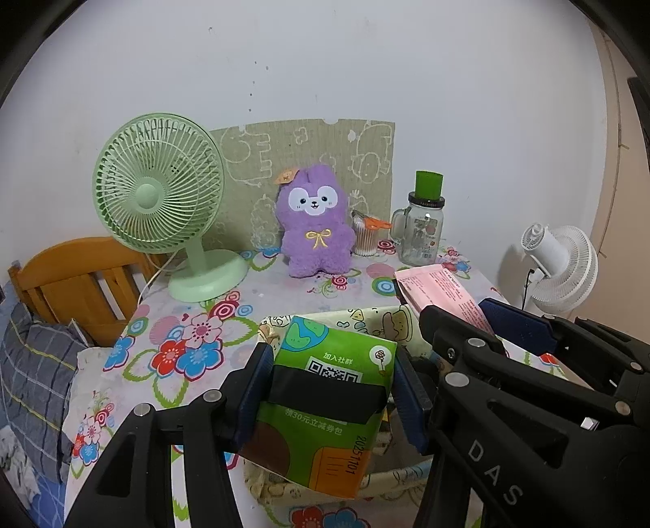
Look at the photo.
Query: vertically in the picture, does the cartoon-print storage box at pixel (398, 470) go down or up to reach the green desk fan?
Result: up
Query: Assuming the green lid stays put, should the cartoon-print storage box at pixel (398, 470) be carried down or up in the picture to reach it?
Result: up
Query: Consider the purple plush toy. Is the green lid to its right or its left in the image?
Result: right
